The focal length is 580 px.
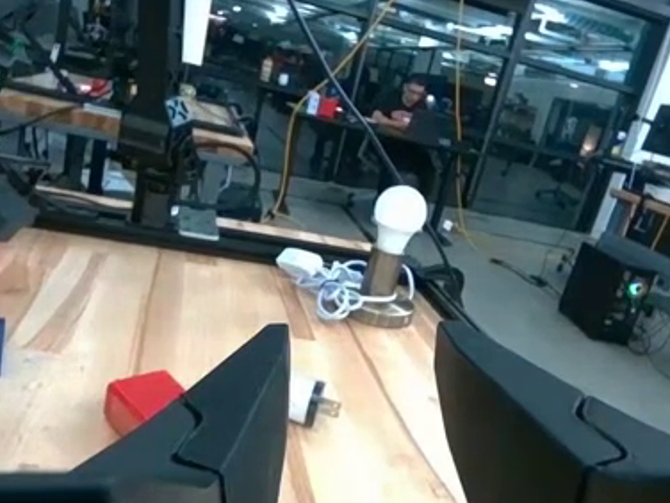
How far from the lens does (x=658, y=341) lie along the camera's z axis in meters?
3.424

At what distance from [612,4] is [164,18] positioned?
196.30 inches

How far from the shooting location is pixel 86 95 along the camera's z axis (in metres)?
1.783

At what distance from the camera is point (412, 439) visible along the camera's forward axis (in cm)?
45.8

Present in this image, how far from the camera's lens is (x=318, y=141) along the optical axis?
4.442 m

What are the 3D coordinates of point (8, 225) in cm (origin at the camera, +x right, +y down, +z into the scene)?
(-23.4, -1.8, 41.1)

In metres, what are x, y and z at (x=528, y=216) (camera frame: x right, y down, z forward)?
(1.645, -0.295, 5.015)

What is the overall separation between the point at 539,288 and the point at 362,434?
3943mm

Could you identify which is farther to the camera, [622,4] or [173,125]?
[622,4]

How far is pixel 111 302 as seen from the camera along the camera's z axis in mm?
563

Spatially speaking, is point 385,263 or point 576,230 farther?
point 576,230

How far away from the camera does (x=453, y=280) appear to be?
831 mm

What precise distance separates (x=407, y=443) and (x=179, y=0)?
491 millimetres

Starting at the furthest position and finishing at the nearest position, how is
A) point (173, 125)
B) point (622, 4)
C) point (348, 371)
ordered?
point (622, 4) → point (173, 125) → point (348, 371)

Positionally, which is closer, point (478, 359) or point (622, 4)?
point (478, 359)

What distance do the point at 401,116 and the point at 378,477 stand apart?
4.020 m

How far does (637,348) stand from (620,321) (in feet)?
0.647

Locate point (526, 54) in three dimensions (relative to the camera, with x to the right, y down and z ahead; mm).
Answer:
(1526, -1569, 4700)

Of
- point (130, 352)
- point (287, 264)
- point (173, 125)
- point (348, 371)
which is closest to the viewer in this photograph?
point (130, 352)

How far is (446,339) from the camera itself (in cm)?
10.3

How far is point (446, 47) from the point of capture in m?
4.280

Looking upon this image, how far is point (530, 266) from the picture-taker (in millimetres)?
4394

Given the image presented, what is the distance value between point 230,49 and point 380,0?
1.104 metres
